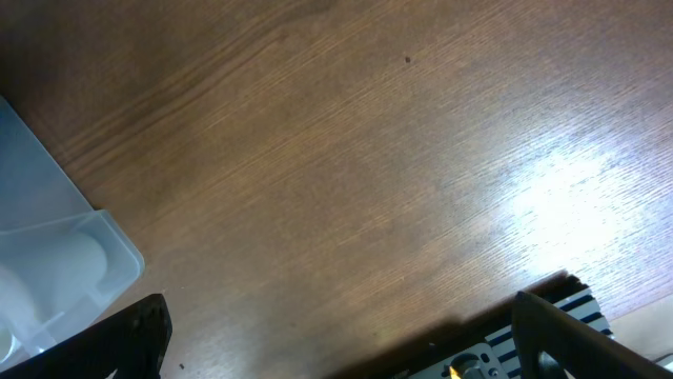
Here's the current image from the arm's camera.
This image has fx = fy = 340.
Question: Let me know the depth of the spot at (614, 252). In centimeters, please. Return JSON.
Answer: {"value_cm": 30.8}

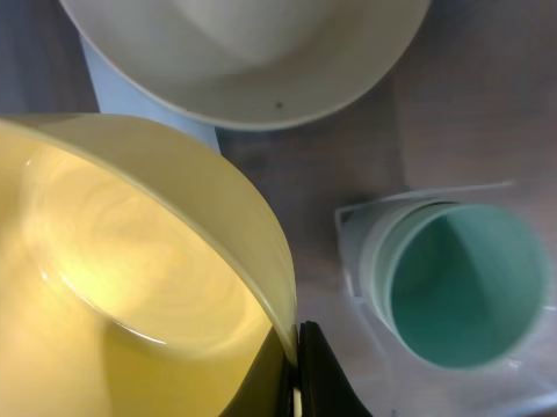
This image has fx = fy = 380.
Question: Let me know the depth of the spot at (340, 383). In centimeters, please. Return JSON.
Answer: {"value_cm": 6.3}

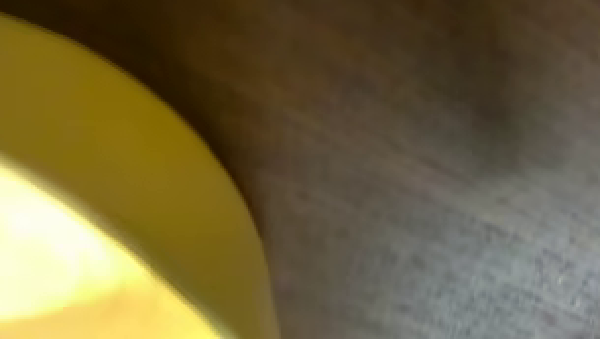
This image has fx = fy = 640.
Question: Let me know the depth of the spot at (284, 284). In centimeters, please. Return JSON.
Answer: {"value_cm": 12.4}

